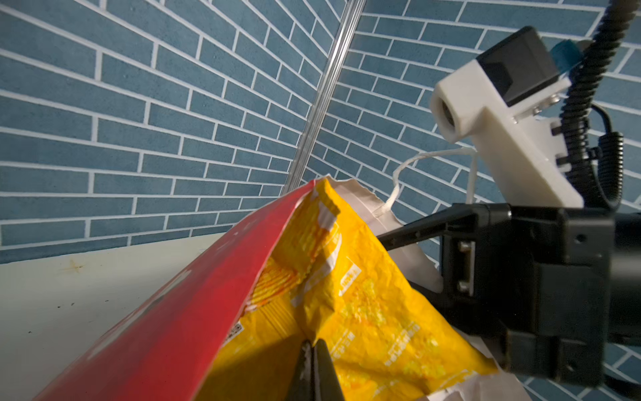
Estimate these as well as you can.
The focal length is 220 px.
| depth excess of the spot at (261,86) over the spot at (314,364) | 0.435 meters |
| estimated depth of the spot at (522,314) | 0.097 meters |
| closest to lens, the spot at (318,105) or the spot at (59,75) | the spot at (59,75) |
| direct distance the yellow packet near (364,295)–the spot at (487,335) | 0.065 meters |
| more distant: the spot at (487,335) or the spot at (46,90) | the spot at (46,90) |
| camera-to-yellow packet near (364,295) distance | 0.103 meters |
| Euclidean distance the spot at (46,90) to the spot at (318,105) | 0.553 meters |
